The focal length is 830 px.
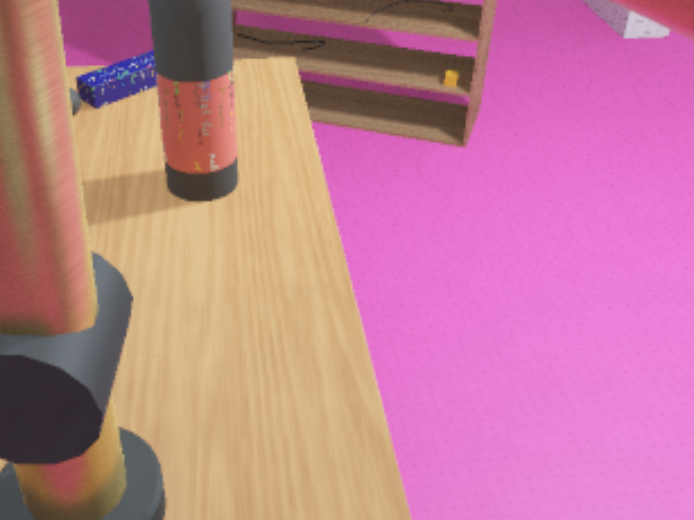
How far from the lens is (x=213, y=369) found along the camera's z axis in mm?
756

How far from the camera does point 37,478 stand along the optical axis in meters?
0.543

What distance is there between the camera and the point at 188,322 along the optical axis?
31.66 inches

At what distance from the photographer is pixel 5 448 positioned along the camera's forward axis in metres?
0.498

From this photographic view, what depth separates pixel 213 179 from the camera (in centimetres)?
95.7
